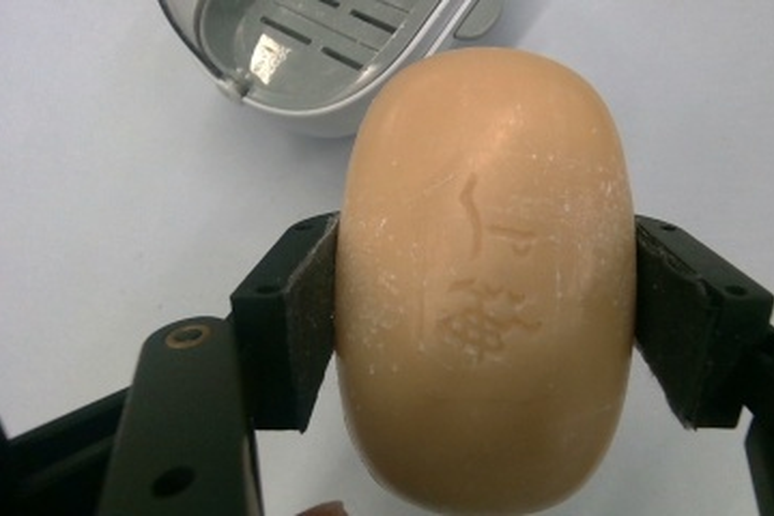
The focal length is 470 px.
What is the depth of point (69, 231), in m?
0.19
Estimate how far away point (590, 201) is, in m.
0.08
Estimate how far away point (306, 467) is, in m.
0.18
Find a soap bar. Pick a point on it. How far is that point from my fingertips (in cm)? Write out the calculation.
Where the fingertips would meet: at (472, 238), depth ≈ 10.8 cm
Soap bar: at (484, 295), depth ≈ 7.7 cm
Ahead = object depth - fingertip depth = 7.7 - 10.8 = -3.1 cm
Right of the fingertips ≈ 0.1 cm
Down from the fingertips ≈ 1.1 cm
Distance = sqrt(ahead^2 + right^2 + down^2) = sqrt((-3.1)^2 + 0.1^2 + 1.1^2) = 3.3 cm
